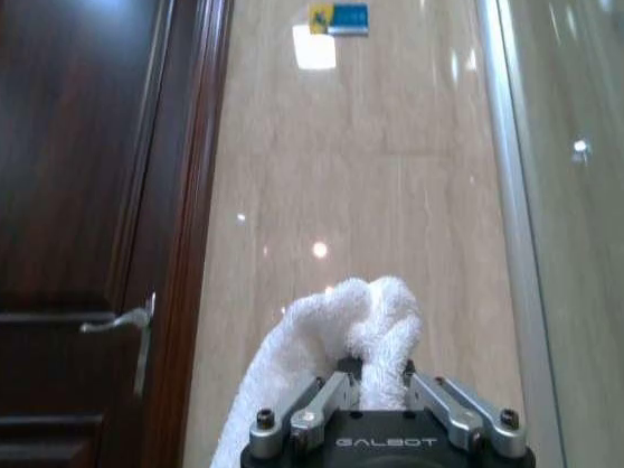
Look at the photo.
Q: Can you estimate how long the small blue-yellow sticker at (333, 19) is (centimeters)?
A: 11.8 cm
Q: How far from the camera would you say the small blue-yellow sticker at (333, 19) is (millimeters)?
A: 734 mm
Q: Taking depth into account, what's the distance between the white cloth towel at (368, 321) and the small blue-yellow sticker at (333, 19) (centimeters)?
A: 66.1 cm
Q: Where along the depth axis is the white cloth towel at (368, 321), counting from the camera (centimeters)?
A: 19.6 cm
